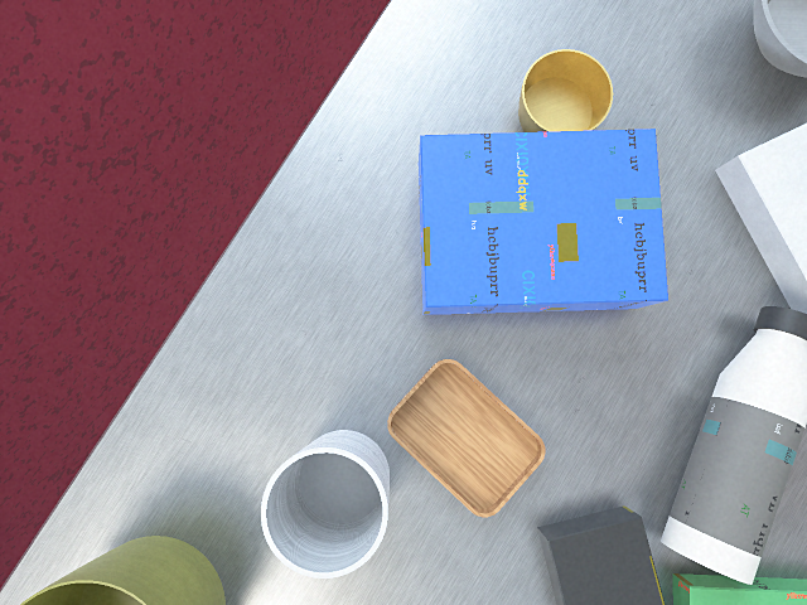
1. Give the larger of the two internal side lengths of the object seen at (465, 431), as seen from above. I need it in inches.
3.1
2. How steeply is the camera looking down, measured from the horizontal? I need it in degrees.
84
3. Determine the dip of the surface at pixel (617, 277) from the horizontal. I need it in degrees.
0
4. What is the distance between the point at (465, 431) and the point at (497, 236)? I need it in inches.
4.7
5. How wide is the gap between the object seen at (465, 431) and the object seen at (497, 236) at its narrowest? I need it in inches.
1.1
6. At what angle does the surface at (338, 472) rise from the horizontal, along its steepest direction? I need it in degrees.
0
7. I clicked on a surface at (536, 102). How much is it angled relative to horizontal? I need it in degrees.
0
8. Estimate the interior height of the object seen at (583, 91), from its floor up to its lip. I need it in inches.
1.0
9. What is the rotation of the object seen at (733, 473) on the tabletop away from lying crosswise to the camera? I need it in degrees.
67
